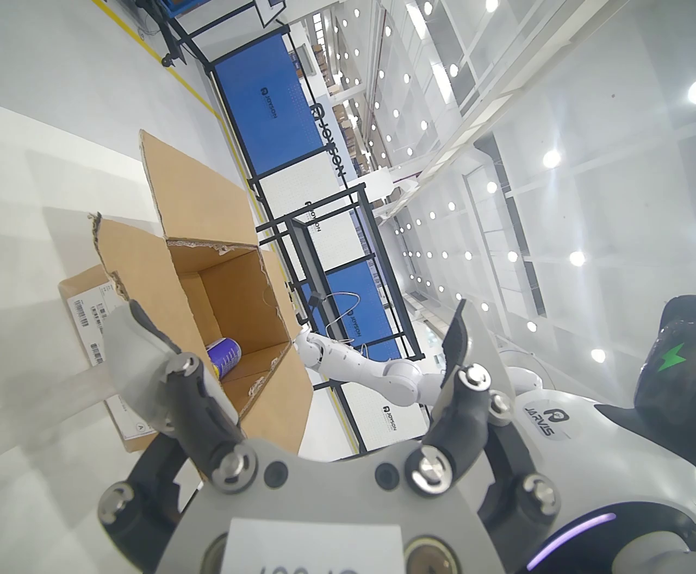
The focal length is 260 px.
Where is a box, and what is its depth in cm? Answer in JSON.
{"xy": [227, 305], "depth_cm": 59.1}
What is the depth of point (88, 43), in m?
1.28
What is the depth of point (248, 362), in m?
0.53
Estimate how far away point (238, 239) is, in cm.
47.7
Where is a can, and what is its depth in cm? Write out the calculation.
Pixel: (225, 354)
Endpoints: (218, 339), (232, 369)
Apparent span = sqrt((232 - 218)^2 + (369 - 339)^2) = 33 px
Real span ≈ 6.2 cm
Depth = focal length * real span / apparent span = 260 * 6.2 / 33 = 48.8 cm
